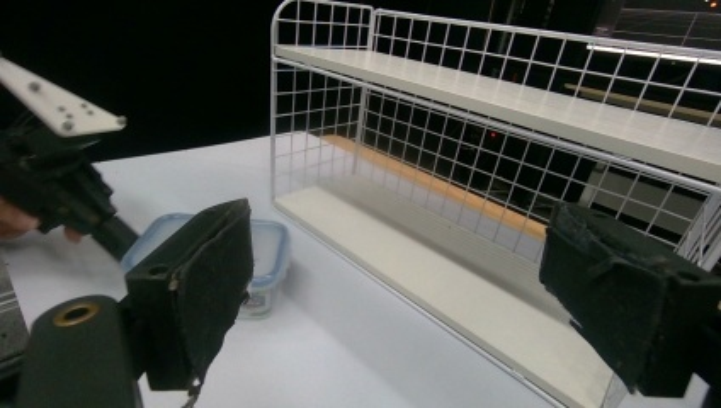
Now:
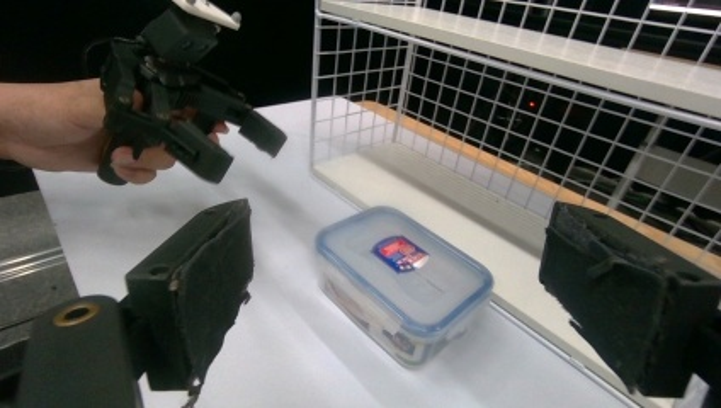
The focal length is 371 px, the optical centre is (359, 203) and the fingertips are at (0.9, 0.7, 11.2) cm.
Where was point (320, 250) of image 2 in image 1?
[284, 276]
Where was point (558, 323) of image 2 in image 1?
[500, 338]
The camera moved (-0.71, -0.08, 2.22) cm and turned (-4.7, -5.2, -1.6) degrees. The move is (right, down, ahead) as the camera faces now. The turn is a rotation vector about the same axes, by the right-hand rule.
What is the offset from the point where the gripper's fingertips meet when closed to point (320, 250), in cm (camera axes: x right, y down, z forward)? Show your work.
Match in image 1: (284, 276)
Lens distortion: small
With the camera's turn undone = (284, 276) rotated by (4.7, 5.2, 1.6) degrees = (318, 242)
Parallax in y = 242 - 250 = -8 px, too small to triangulate
Depth ≈ 27.8 cm
Right of the camera = (x - centre x) · depth / focal length = (320 - 359) · 27.8 / 371 = -2.9 cm
Down from the camera = (y - centre y) · depth / focal length = (250 - 203) · 27.8 / 371 = 3.5 cm
Offset = (right, down, depth) - fingertips = (-2.9, 3.5, 27.8) - (0.9, 0.7, 11.2) = (-3.8, 2.8, 16.6) cm
Between the fingers? no
